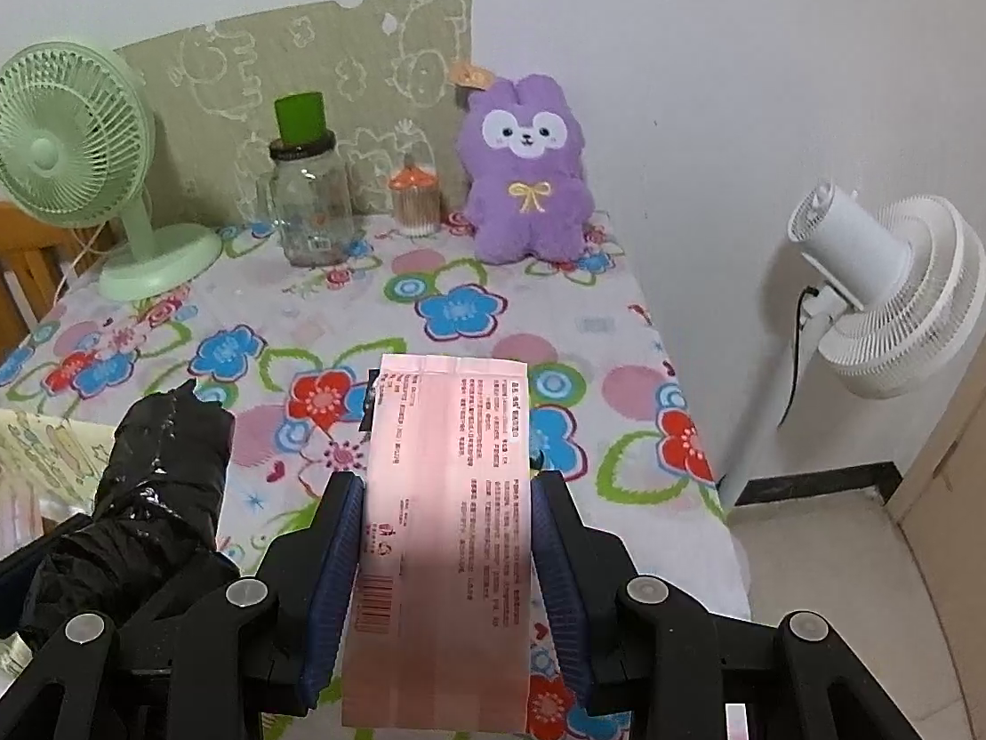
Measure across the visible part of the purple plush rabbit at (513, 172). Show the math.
Real size ~ 12.2 cm
Edges: (471, 178), (582, 164)
Apparent size = sqrt((582 - 471)**2 + (178 - 164)**2) = 112 px
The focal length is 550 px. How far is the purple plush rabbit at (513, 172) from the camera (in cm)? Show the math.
Depth = focal length * real size / apparent size = 550 * 12.2 / 112 = 59.9 cm
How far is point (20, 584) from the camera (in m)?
0.102
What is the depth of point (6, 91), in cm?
37.3
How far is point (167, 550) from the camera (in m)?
0.125
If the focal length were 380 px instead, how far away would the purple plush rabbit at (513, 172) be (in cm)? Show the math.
Depth = focal length * real size / apparent size = 380 * 12.2 / 112 = 41.4 cm
